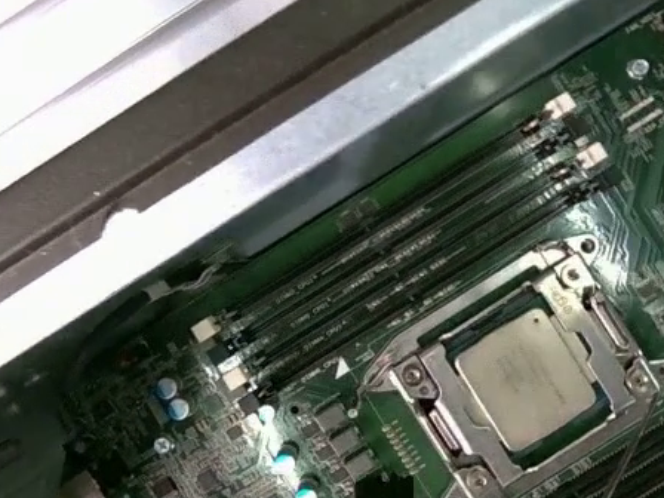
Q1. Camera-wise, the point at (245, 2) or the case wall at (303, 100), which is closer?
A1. The case wall at (303, 100).

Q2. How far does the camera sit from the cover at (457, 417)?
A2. 21.3 centimeters.

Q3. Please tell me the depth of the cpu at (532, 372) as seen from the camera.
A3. 21.2 centimeters.

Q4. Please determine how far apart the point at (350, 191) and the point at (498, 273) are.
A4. 6.3 centimeters.

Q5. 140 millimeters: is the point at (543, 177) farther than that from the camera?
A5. Yes.

